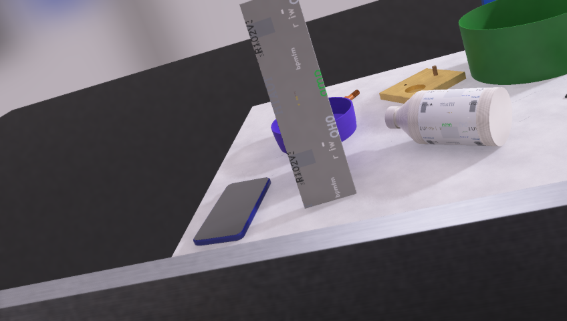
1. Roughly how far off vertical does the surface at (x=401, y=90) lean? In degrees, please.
89
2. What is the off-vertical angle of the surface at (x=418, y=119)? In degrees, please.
22
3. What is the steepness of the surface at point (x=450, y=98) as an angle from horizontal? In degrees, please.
24
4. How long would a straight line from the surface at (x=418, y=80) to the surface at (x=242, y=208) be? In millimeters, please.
397
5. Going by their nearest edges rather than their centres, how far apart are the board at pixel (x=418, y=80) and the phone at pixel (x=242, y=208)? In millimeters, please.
263
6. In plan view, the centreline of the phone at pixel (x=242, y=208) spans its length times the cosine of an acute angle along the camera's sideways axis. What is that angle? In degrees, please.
76
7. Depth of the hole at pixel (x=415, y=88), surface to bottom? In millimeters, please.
7
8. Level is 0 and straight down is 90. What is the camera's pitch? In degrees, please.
23
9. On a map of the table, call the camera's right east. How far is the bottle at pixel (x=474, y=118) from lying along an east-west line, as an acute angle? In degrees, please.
40
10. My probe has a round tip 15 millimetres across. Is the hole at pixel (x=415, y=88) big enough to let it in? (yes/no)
Yes
